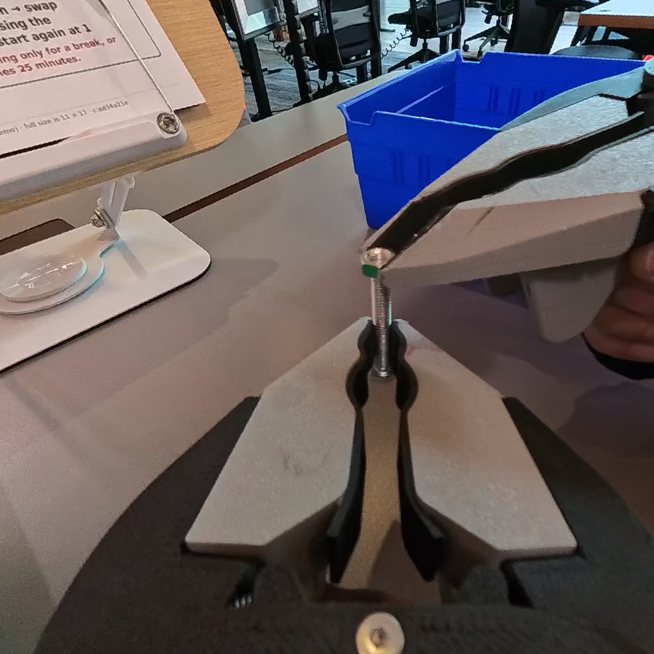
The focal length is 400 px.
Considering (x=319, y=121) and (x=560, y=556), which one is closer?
(x=560, y=556)

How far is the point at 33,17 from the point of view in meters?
0.252

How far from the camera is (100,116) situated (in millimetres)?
260

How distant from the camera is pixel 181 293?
0.346 meters

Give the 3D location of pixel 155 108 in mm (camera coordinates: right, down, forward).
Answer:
(-100, -130, 273)

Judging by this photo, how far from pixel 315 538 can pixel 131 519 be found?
0.103 feet

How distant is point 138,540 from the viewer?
67 millimetres

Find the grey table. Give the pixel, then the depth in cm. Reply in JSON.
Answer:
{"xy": [61, 424], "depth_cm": 26.0}

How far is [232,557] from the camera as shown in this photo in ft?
0.208

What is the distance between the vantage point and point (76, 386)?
283 millimetres

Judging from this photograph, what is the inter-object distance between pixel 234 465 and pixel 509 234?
0.083 metres

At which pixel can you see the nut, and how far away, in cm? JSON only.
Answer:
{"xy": [373, 263], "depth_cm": 11.6}

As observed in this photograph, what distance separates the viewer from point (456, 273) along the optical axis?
0.105 meters

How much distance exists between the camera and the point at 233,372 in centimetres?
27.1

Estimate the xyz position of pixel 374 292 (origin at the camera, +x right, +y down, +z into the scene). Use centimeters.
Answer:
(1.5, -1.0, 12.1)

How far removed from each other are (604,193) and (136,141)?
0.820 ft

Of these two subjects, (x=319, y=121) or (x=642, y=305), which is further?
(x=319, y=121)

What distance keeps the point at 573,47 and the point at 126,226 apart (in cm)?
246.9

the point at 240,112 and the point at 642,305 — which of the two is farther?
the point at 240,112

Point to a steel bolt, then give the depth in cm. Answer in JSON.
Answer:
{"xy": [381, 321], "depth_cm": 12.5}

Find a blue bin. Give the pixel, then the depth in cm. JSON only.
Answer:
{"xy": [428, 140], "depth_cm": 28.6}
